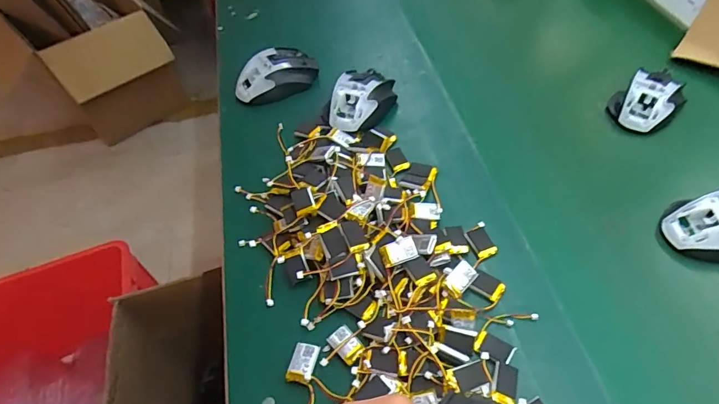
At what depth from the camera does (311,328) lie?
40.0 centimetres

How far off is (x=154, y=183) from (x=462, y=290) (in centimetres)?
153.0

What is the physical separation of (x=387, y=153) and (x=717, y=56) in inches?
19.05

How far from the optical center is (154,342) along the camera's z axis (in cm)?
92.4

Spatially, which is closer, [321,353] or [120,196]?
[321,353]

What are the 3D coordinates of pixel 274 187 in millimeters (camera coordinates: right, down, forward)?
(-91, -16, 494)

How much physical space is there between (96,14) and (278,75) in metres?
1.876

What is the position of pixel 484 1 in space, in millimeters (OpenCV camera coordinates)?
(318, -506, 1108)

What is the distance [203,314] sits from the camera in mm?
901

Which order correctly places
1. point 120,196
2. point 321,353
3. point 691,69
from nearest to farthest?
1. point 321,353
2. point 691,69
3. point 120,196

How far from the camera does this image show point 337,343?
382mm

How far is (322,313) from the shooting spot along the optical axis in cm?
40.3

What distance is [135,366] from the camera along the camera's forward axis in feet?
2.971

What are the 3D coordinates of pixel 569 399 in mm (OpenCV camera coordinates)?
(167, 157, 332)

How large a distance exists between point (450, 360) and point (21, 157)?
2157 millimetres

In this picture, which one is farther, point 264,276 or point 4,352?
point 4,352

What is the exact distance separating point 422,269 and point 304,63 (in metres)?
0.367

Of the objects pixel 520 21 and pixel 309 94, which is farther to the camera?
pixel 520 21

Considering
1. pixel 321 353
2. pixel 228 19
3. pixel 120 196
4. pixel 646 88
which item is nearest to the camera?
pixel 321 353

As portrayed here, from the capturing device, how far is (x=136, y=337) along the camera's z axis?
0.882m

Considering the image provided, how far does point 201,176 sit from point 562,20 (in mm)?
1261

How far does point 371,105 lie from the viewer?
1.794 ft

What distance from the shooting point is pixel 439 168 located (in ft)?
1.669
